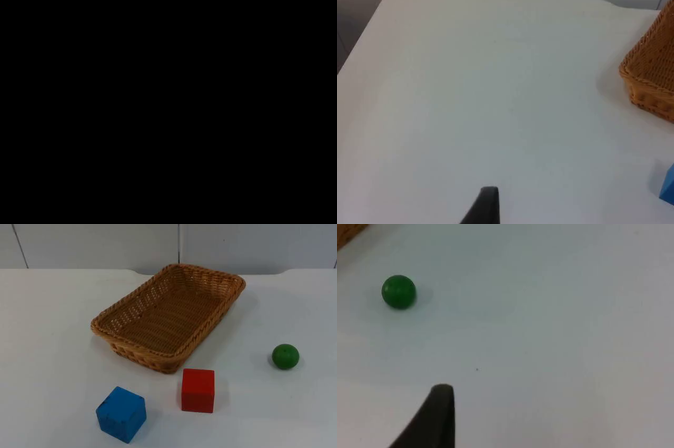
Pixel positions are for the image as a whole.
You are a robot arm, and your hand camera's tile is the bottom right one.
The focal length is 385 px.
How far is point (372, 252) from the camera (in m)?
0.591
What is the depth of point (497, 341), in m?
0.477
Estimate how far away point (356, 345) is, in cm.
48.3
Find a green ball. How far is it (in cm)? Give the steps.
Pixel: (398, 292)
Edge pixels: (381, 292), (416, 292)
Span in the image = 416 - 381 = 35 px
Physical span ≈ 4.4 cm
Depth = focal length × physical span / span in the image = 385 × 4.4 / 35 = 48.4 cm
